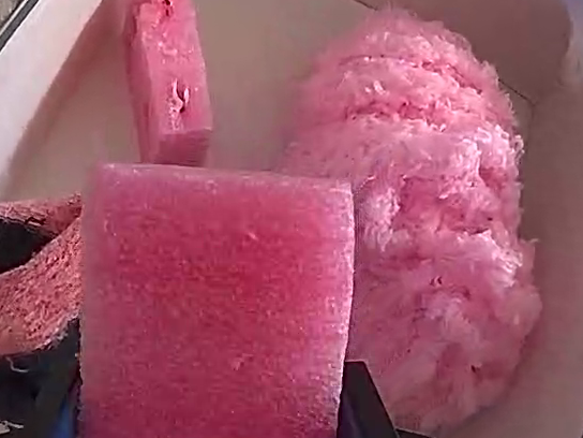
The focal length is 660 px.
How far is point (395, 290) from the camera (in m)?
0.211
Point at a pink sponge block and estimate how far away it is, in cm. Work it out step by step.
Location: (218, 281)
Edge pixels: (81, 365), (341, 379)
Size in pixels = sqrt((341 - 81)^2 + (379 - 365)^2) = 260 px
Actual size ≈ 4.1 cm
Distance from the camera = focal length * actual size / size in pixels = 660 * 4.1 / 260 = 10.4 cm
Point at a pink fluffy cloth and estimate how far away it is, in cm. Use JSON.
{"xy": [403, 117], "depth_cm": 22.0}
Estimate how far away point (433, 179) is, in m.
0.207
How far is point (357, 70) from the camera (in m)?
0.231
